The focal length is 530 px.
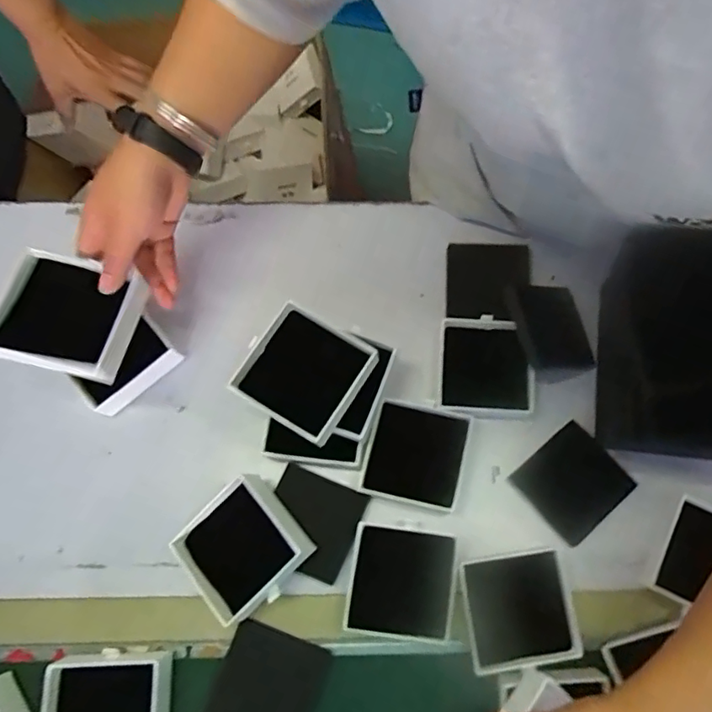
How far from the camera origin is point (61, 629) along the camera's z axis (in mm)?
485

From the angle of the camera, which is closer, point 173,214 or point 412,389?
point 173,214

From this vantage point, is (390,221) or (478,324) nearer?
(478,324)

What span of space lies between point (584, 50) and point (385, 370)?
283 millimetres

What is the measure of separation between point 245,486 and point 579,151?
1.173ft

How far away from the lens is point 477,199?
1.721 ft

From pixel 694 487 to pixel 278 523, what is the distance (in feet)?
1.223

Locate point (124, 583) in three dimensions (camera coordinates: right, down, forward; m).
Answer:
(-0.203, 0.205, 0.492)

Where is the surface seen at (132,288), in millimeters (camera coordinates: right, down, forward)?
(-175, -53, 454)

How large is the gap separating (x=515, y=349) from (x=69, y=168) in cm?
88.6

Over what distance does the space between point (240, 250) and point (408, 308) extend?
7.58 inches

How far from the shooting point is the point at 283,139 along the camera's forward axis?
40.71 inches

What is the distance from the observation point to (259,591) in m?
0.434

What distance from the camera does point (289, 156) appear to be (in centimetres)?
104.9

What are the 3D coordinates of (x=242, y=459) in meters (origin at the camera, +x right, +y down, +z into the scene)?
(-0.101, 0.097, 0.503)

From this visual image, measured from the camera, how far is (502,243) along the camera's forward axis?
1.780 ft

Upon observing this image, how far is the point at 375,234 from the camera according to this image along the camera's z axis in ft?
1.913

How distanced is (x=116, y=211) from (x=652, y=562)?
1.736 feet

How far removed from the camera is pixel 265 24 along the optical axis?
16.21 inches

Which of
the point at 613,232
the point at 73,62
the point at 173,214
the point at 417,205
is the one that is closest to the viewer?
the point at 613,232

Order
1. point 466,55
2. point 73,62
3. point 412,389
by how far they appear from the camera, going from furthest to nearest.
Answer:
point 73,62
point 412,389
point 466,55

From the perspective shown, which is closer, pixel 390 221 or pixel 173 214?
pixel 173 214

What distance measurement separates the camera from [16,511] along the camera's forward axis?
54.3cm
